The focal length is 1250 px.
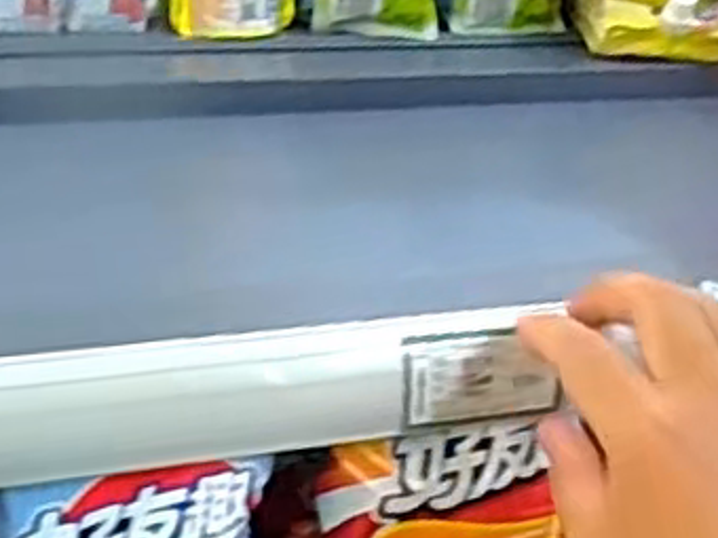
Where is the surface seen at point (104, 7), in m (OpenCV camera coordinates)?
(-0.154, -0.159, 0.749)

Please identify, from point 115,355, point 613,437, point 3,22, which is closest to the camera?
point 613,437

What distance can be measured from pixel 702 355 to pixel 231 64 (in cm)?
45.1

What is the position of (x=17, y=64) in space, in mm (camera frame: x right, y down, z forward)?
(-211, -126, 764)

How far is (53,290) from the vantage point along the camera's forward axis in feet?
2.864

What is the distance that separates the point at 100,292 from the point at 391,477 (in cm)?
45.7

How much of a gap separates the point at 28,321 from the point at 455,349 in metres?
0.499

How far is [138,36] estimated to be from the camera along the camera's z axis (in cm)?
76.4

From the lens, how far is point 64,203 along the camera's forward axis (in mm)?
858

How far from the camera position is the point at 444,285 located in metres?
0.876

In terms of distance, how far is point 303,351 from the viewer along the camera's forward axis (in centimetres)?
44.7

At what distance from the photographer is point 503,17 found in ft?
2.679

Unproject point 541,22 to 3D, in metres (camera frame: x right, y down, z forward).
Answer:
(0.123, -0.167, 0.832)

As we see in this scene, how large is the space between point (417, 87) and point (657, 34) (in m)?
0.157

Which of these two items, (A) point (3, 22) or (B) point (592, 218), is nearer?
(A) point (3, 22)

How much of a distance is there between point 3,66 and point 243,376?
0.400 metres

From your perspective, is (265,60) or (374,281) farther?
(374,281)

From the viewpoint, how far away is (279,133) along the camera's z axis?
84.3cm

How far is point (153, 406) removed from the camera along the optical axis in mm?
440

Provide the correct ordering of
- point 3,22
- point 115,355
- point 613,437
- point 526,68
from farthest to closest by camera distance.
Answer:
point 526,68 > point 3,22 > point 115,355 > point 613,437

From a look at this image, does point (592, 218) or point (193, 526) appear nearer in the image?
point (193, 526)

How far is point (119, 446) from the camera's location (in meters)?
0.436

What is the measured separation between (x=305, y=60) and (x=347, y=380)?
0.390 metres
